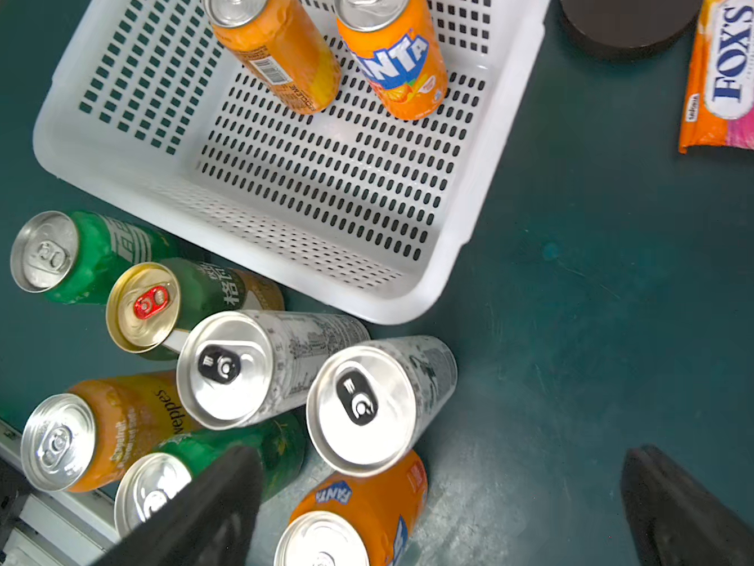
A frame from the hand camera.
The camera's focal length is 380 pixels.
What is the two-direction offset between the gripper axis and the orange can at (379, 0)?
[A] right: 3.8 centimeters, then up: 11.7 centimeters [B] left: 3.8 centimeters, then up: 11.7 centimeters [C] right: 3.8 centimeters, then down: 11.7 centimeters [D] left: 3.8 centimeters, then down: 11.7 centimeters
B
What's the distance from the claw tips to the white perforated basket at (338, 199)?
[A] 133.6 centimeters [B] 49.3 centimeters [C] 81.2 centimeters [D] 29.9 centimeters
D
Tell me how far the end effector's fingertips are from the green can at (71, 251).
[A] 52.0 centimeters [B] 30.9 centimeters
B
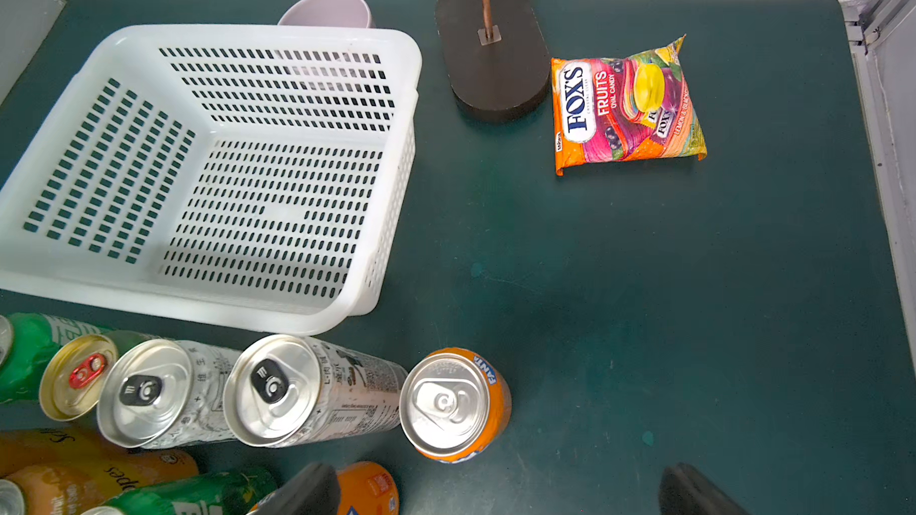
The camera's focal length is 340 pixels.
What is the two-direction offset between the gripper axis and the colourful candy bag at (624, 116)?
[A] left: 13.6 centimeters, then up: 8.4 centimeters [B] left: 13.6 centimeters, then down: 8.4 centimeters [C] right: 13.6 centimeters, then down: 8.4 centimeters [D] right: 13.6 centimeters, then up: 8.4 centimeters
D
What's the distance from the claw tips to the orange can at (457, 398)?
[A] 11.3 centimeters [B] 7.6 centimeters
A
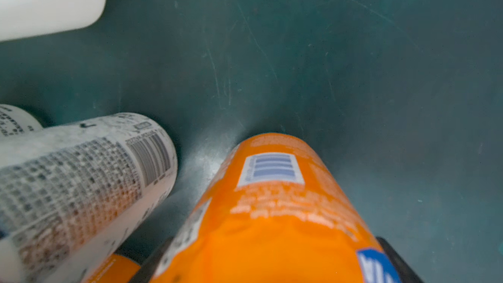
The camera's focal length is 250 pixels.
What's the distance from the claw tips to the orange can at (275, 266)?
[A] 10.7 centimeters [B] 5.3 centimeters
B
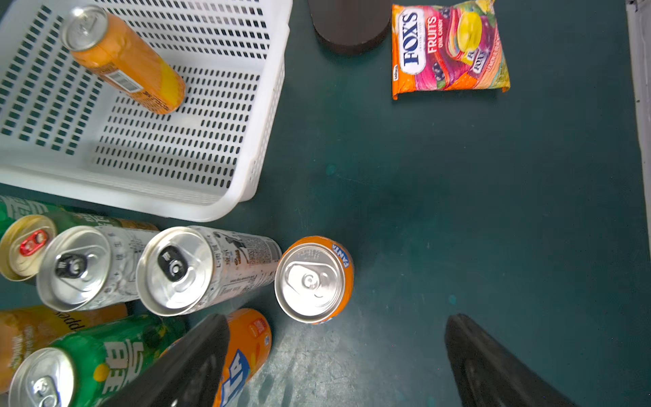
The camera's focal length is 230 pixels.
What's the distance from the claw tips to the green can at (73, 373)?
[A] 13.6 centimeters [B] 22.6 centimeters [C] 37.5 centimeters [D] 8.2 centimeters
B
